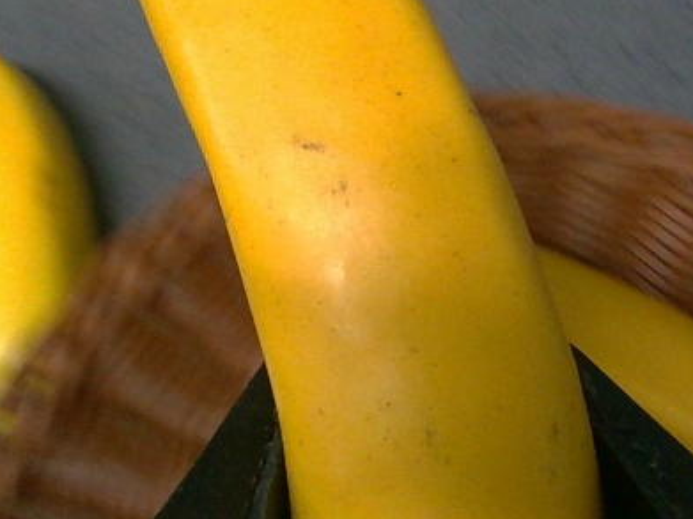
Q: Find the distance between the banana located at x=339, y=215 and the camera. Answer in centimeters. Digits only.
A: 7.1
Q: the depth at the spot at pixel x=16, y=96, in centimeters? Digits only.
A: 24.5
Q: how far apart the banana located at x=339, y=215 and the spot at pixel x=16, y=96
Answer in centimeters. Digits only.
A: 21.6
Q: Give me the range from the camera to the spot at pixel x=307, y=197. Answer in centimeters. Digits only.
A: 7.2
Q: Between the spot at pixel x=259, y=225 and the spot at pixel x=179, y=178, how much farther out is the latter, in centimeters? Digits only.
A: 18.9
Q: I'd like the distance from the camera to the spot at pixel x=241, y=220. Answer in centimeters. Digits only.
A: 7.7
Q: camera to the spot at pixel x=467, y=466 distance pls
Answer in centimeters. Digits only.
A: 6.8
